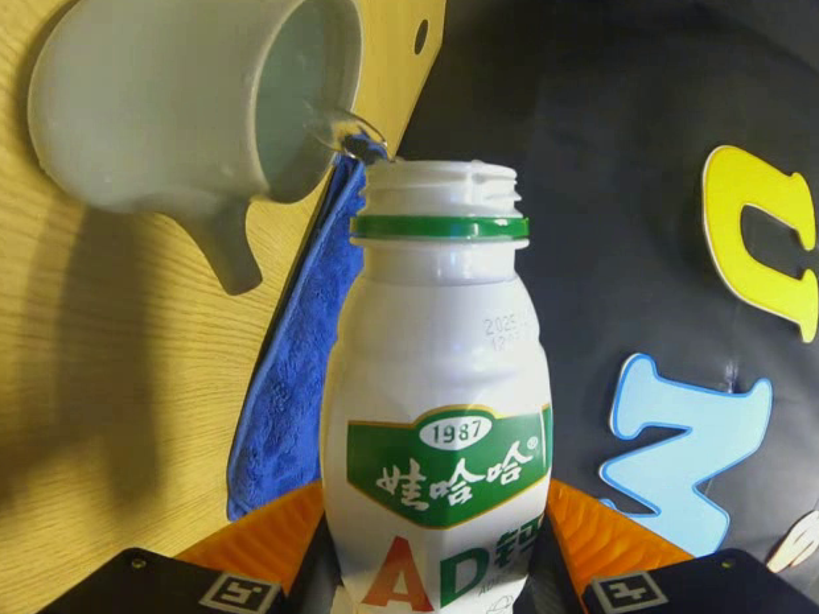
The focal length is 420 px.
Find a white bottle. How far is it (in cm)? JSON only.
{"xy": [437, 398], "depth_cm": 7.4}
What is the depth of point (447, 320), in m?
0.078
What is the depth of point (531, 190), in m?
0.504
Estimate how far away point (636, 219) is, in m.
0.494
